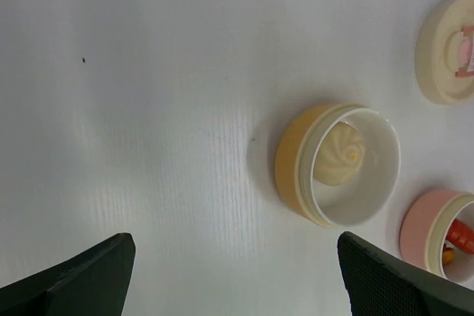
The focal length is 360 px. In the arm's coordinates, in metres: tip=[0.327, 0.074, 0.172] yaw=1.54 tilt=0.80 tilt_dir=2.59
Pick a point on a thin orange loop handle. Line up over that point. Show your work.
Thin orange loop handle: pixel (468, 29)
Spot straight below the gripper: (145, 186)
Error right in the image: about 0.364 m
Error up in the image: about 0.151 m
Image right, in the arm's axes = (cos(yaw), sin(yaw)) = (cos(1.54), sin(1.54)) = (0.031, 1.000)
Image up, in the arm's axes = (-sin(yaw), cos(yaw)) = (-1.000, 0.031)
Move = error right * image right + error up * image up = 0.364 * (0.031, 1.000) + 0.151 * (-1.000, 0.031) = (-0.140, 0.369) m
Goal = tip + move = (0.327, 0.074) + (-0.140, 0.369) = (0.187, 0.443) m
Distance to move = sqrt((-0.140)^2 + 0.369^2) = 0.395 m
Lined up to begin with (within 0.02 m)? 0.395 >= 0.02, so no
